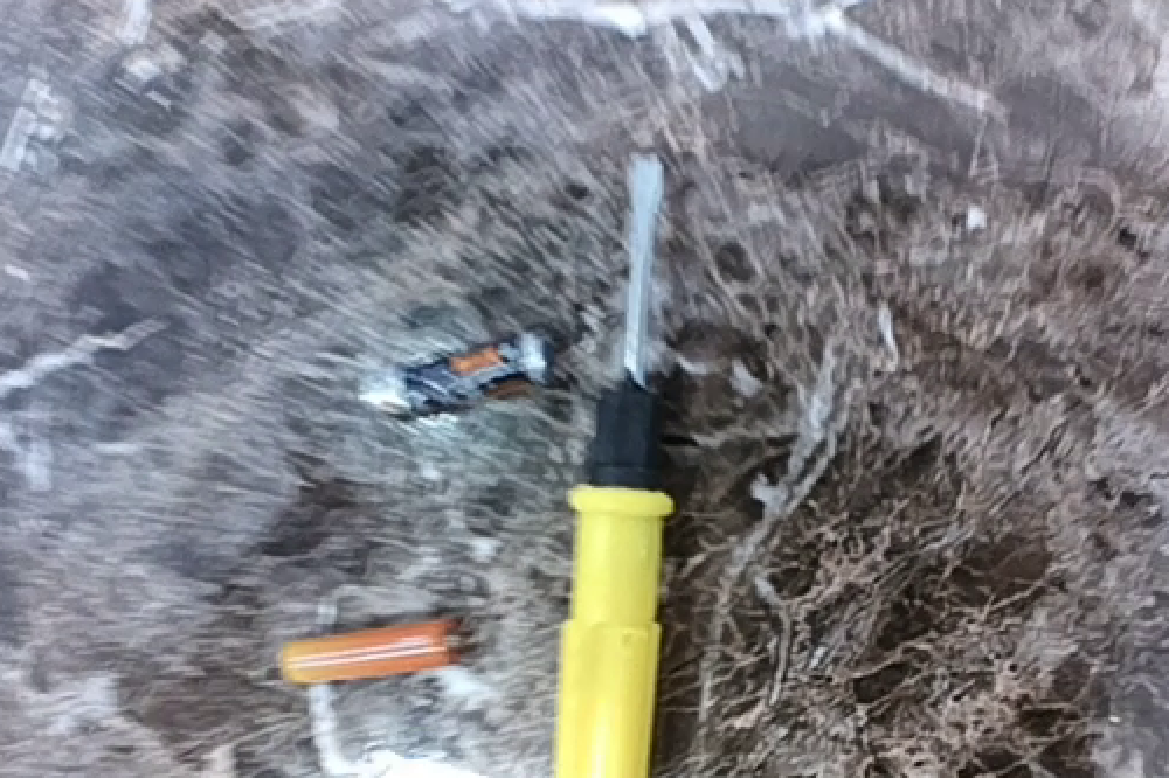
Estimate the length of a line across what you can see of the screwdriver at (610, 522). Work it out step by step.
Physical size ≈ 1.6 cm
Edge pixels: (579, 521), (663, 526)
Size in the image = √((663 − 579)² + (526 − 521)²) = 84 px
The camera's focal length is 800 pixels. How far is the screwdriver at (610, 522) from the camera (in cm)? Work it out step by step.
Distance from the camera = focal length × physical size ÷ size in the image = 800 × 1.6 ÷ 84 = 15.2 cm
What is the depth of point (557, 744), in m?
0.150
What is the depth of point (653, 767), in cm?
15.8
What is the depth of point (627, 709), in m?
0.146
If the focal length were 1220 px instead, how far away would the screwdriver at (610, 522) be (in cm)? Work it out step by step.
Distance from the camera = focal length × physical size ÷ size in the image = 1220 × 1.6 ÷ 84 = 23.2 cm
